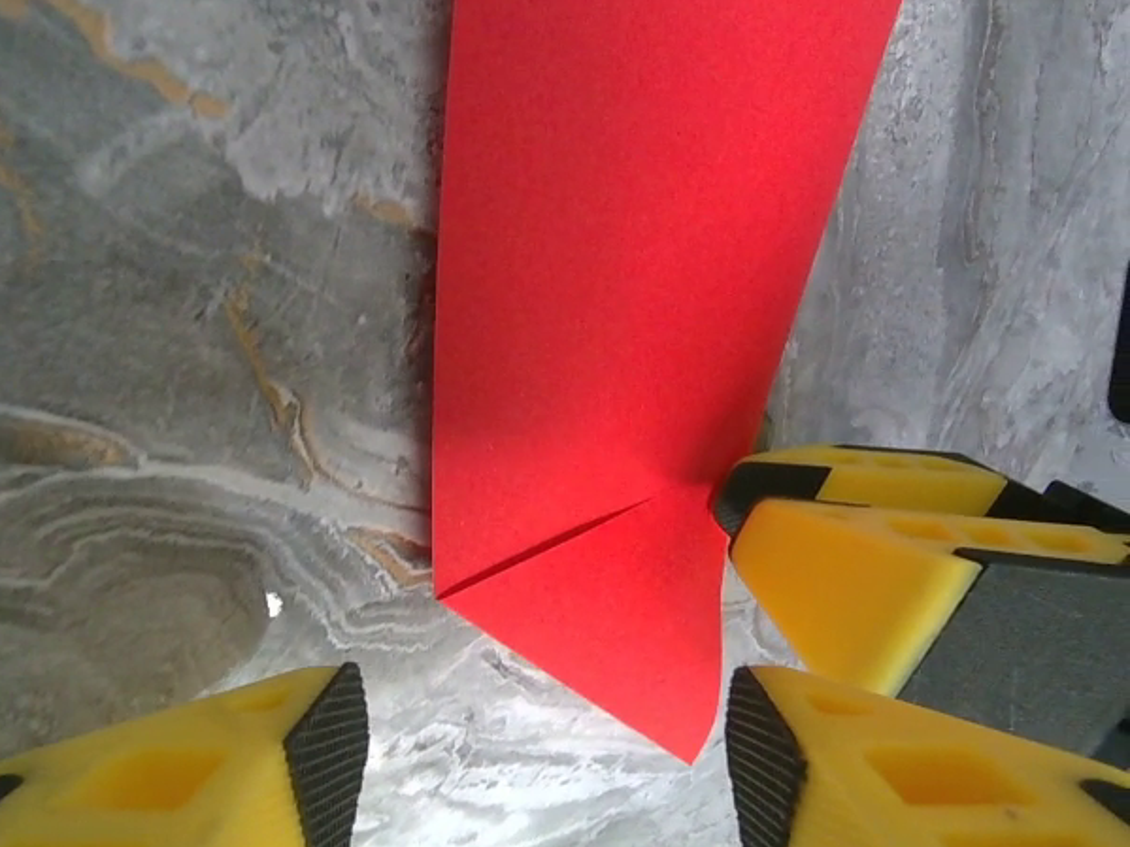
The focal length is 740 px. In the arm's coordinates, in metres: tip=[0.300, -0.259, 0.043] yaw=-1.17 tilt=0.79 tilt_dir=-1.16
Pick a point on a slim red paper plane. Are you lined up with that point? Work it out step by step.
Slim red paper plane: pixel (649, 129)
Going straight down, the gripper lands at: (404, 599)
Error right in the picture ≈ 0.047 m
Error up in the picture ≈ 0.065 m
Picture right, in the arm's axes = (cos(yaw), sin(yaw)) = (cos(-1.17), sin(-1.17)) = (0.390, -0.921)
Picture up, in the arm's axes = (-sin(yaw), cos(yaw)) = (0.921, 0.390)
Move = error right × picture right + error up × picture up = 0.047 × (0.390, -0.921) + 0.065 × (0.921, 0.390) = (0.078, -0.018) m
Goal = tip + move = (0.300, -0.259) + (0.078, -0.018) = (0.378, -0.277) m
Distance to move = √(0.078² + (-0.018)²) = 0.080 m
Lined up (within 0.02 m)? 0.080 ≥ 0.02, so no
